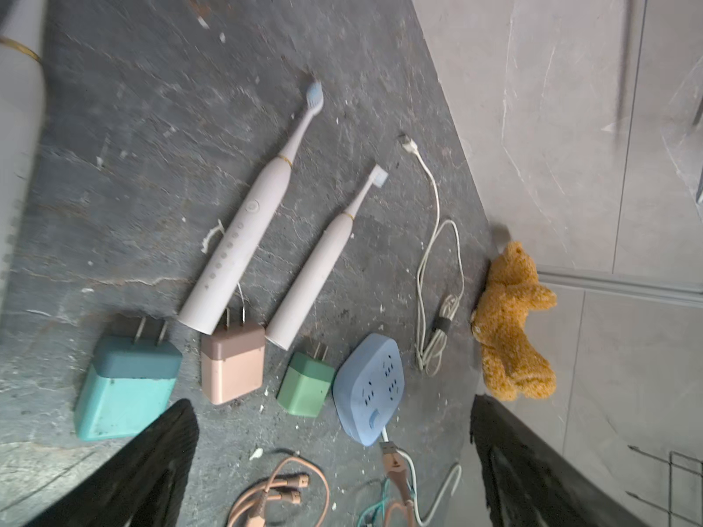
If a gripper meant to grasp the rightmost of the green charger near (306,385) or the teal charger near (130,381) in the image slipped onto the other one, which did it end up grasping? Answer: the teal charger
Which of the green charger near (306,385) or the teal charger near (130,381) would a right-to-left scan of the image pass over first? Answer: the green charger
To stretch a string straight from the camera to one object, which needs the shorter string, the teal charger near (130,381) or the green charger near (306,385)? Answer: the teal charger
